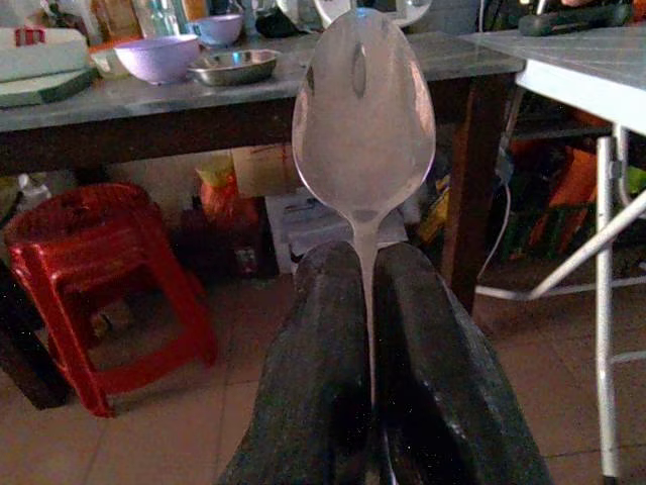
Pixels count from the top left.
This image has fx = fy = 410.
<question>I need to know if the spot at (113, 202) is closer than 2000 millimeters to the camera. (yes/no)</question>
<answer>yes</answer>
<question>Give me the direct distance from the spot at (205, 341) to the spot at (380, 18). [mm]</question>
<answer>1035</answer>
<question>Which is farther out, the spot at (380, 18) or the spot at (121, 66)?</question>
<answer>spot at (121, 66)</answer>
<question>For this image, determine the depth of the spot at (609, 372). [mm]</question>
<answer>797</answer>
